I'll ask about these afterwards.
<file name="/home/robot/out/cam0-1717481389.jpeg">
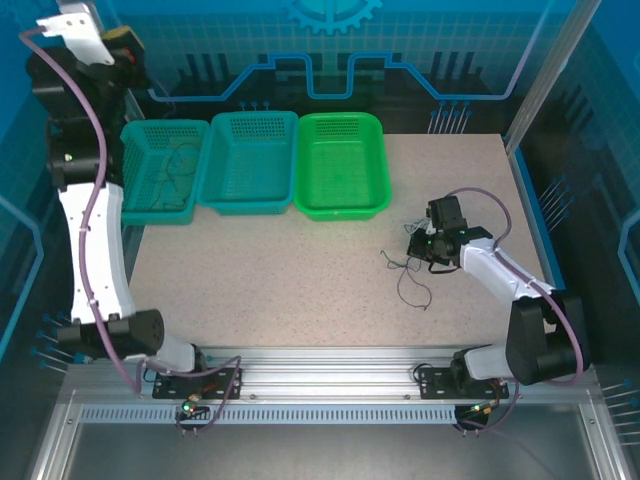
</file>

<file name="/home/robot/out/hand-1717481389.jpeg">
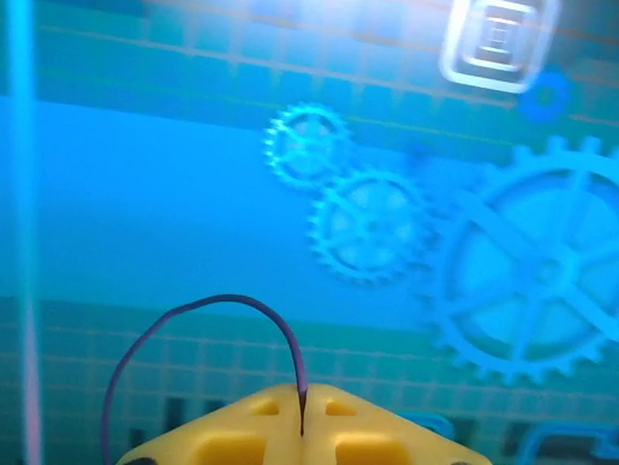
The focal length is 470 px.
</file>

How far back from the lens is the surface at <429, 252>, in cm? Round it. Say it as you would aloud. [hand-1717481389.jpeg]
Forty-nine centimetres

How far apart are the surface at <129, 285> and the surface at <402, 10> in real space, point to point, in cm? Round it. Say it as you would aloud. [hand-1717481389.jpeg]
Thirty-six centimetres

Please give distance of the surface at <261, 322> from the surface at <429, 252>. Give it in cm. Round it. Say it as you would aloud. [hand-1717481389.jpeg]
Nineteen centimetres

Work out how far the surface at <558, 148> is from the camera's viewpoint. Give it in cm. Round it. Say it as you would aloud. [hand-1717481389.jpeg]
Forty-six centimetres

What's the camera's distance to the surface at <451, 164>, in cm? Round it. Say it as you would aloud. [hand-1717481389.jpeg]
Forty-six centimetres

